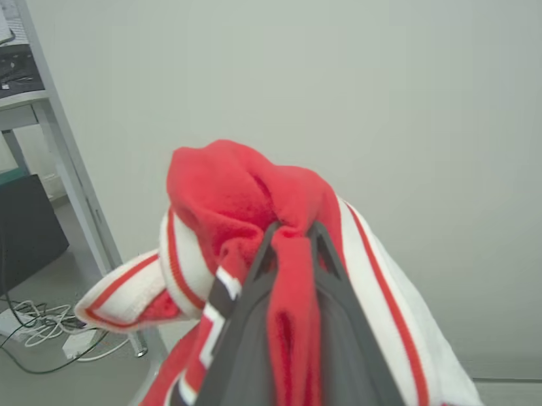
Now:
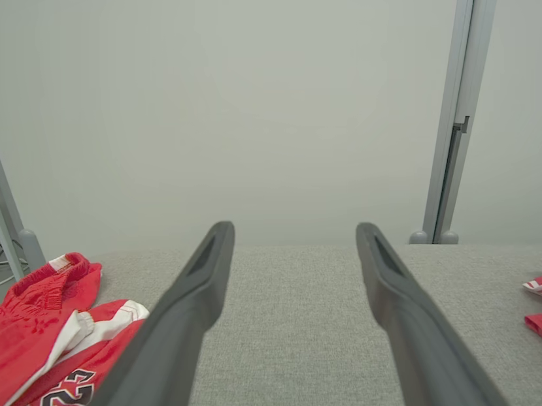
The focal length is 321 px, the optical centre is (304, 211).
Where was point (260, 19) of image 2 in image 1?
[398, 76]
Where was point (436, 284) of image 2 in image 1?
out of view
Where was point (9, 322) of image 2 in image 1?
out of view
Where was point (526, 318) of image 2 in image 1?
out of view
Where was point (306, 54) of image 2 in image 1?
[458, 111]
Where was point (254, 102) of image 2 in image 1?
[388, 173]
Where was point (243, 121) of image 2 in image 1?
[374, 195]
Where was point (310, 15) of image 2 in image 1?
[466, 64]
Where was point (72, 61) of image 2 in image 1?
[183, 145]
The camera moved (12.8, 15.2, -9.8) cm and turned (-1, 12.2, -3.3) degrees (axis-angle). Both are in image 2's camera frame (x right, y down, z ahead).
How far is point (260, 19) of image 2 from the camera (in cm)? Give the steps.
Match in image 1: (398, 76)
Lens distortion: small
Corrected for the turn = (398, 76) rotated by (1, -12.2, 3.3) degrees = (335, 79)
Parallax in x = 335 - 260 = 75 px
Pixels from centre = 335 - 304 = 31 px
Depth = (focal length * move right - pixels from centre * move ahead) / parallax = (321 * 12.8 - 31 * (-9.8)) / 75 = (4108.8 - (-303.8)) / 75 = 4412.6 / 75 = 58.8 cm
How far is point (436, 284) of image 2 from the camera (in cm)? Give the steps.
Match in image 1: out of view, so can't triangulate
Depth by eye ≈ 35.5 cm
